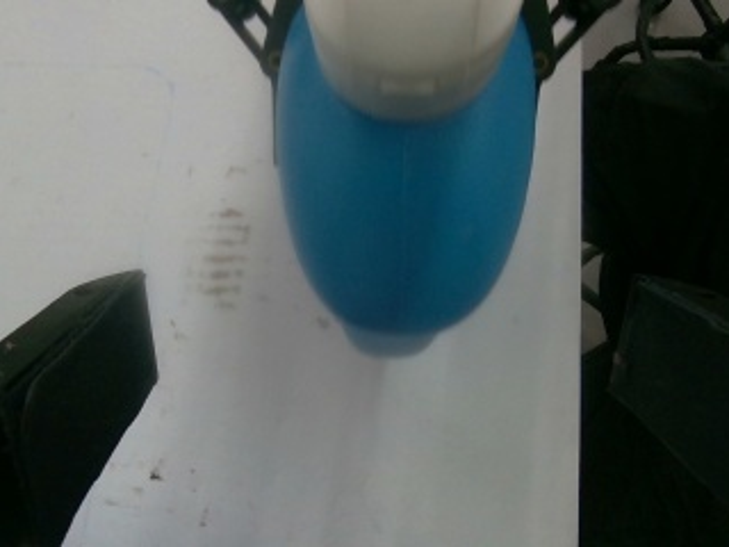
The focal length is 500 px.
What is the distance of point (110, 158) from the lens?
36.3cm

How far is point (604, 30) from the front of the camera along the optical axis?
1117 millimetres

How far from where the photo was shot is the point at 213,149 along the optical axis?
1.188 ft

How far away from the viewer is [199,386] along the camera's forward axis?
12.55 inches

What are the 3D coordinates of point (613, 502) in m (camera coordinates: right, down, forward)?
(0.199, 0.184, 0.408)

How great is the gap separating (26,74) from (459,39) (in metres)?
0.448

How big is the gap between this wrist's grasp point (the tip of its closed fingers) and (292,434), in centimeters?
22.2

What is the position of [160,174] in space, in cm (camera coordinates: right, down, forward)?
(-15.2, -7.4, 35.8)

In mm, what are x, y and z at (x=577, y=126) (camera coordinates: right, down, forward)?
(149, -104, 357)

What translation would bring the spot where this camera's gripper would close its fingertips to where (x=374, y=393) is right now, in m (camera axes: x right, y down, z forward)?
(0.004, 0.068, 0.201)

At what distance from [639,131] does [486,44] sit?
0.469 m

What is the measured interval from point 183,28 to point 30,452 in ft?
1.350

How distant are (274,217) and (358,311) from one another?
0.829 feet

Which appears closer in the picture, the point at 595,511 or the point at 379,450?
the point at 379,450

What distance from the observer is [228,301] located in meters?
0.332

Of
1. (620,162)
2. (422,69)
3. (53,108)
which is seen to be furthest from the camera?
(620,162)

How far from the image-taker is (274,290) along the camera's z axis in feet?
1.094

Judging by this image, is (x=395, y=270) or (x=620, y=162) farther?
(x=620, y=162)

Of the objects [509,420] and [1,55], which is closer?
[509,420]

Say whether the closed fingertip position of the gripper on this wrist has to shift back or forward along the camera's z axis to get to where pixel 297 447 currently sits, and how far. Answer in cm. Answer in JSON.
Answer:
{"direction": "forward", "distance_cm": 19.4}

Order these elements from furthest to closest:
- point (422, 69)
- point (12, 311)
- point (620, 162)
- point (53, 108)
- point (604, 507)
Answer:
point (620, 162)
point (604, 507)
point (53, 108)
point (12, 311)
point (422, 69)

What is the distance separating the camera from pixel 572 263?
1.091ft

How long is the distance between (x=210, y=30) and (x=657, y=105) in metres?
0.396

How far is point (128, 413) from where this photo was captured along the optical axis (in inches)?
3.24

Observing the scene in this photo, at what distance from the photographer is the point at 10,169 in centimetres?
36.4

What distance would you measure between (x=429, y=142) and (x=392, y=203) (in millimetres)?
13

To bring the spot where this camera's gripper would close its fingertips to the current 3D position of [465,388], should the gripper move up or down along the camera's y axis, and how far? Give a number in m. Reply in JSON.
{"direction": "down", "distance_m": 0.065}
